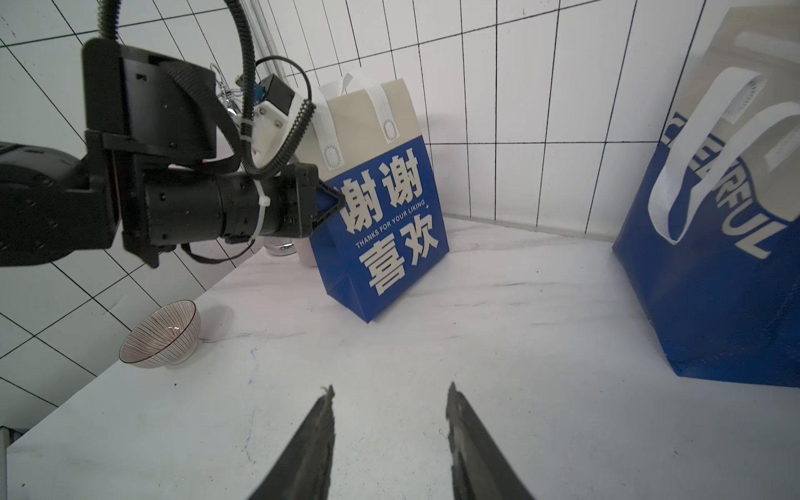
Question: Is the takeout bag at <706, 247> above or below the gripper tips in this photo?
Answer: above

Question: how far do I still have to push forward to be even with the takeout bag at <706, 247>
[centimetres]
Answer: 15.0

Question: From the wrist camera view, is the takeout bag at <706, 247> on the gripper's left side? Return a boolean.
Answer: false

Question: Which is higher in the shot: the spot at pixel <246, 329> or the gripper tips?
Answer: the spot at pixel <246, 329>

